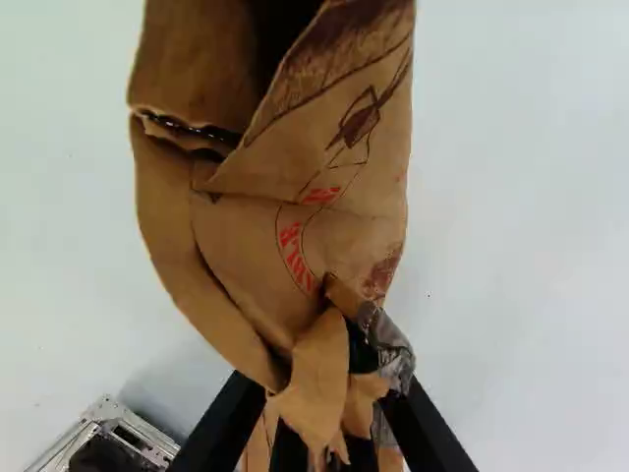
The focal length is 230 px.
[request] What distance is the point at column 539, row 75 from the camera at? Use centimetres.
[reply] About 52.2 centimetres.
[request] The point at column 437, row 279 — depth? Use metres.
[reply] About 0.556 metres.
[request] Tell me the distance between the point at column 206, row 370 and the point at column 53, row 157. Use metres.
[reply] About 0.581 metres.
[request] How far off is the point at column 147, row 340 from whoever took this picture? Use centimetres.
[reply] About 54.1 centimetres.
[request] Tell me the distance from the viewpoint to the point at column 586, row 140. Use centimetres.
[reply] About 54.1 centimetres.
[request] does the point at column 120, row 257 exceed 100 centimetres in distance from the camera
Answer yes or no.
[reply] No.
